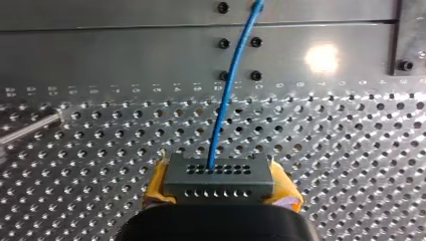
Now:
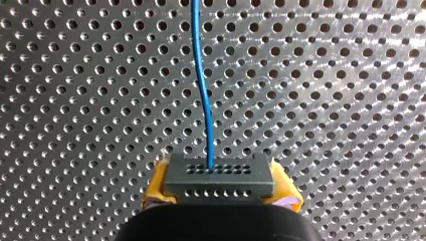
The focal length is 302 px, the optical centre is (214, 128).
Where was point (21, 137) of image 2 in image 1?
out of view
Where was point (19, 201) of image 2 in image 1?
out of view
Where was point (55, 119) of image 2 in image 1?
out of view
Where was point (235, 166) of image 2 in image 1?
on the gripper
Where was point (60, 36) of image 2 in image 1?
out of view
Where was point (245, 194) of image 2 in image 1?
moved
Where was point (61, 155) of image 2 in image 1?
out of view
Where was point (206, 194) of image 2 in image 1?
moved
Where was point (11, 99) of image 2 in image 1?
out of view
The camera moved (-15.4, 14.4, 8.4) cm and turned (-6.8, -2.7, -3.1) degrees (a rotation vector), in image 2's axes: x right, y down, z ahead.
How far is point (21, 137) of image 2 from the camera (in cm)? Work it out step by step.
Match in image 1: out of view, so can't triangulate
Depth by eye: about 31.4 cm
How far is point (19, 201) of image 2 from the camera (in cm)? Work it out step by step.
Match in image 1: out of view, so can't triangulate
Depth by eye: about 34.4 cm
